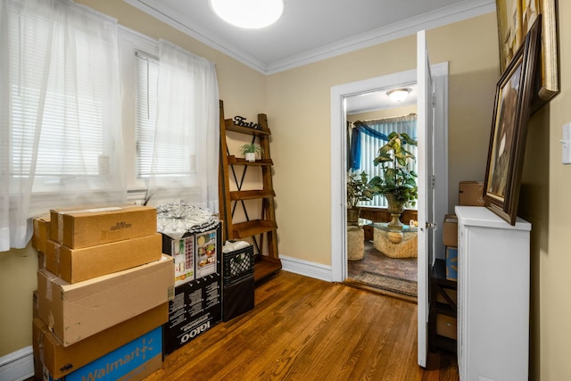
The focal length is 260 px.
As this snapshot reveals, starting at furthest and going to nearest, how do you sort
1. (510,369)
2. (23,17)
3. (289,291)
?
(289,291) > (23,17) > (510,369)

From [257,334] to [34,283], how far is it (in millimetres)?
1477

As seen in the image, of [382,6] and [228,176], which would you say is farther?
[228,176]

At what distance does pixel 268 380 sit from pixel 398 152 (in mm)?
3646

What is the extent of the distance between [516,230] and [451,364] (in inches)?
40.6

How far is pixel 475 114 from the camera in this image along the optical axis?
2.10 meters

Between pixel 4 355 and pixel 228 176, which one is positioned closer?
pixel 4 355

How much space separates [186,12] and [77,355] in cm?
257

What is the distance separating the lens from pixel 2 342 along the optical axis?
1.48 m

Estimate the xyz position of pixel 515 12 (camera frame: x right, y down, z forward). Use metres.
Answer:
(1.25, -0.96, 1.40)

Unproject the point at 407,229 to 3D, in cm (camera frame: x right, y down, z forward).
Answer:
(178, 57, 378)

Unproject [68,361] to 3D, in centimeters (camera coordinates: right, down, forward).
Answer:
(-106, 84, 126)

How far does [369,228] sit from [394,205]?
78 centimetres

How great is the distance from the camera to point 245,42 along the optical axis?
273 cm

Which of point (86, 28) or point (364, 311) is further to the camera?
point (364, 311)

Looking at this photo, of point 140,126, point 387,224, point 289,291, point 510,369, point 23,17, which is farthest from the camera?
point 387,224

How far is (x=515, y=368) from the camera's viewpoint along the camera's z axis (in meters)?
1.21

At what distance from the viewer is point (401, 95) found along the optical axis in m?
3.78

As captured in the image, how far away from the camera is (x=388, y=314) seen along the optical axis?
222 centimetres

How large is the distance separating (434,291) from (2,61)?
2.91m

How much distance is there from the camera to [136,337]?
1507 millimetres

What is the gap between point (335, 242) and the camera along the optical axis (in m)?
2.87

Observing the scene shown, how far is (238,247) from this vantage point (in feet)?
7.49
